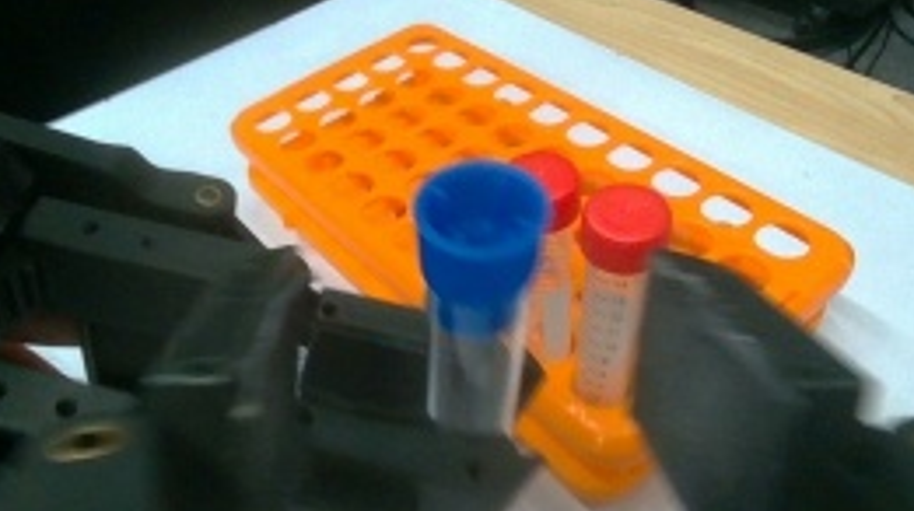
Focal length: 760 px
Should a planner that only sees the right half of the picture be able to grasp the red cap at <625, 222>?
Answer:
yes
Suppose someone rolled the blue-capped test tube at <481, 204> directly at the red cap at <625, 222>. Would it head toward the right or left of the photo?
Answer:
right
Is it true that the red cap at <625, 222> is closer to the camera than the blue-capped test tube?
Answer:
no
